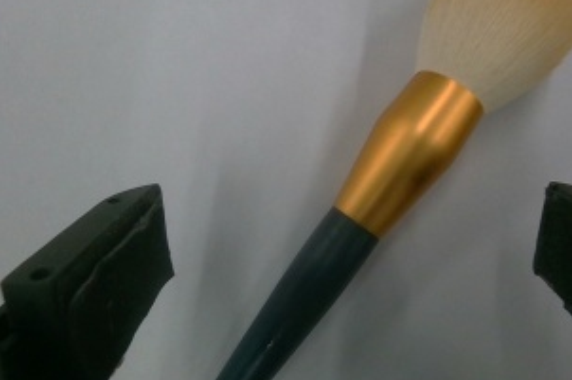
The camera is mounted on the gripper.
<question>Find the distance between the gold ferrule at (427, 121) and the brush at (508, 4). Report lengths in m.</question>
<answer>0.037 m</answer>
<question>Depth to the gold ferrule at (427, 121), please. Report lengths in m.</question>
<answer>0.110 m</answer>
<question>How wide must the gripper open to fit around the gold ferrule at (427, 121) (m)?</question>
<answer>0.022 m</answer>
<question>What is the maximum extent of the gold ferrule at (427, 121) (m)?</question>
<answer>0.046 m</answer>
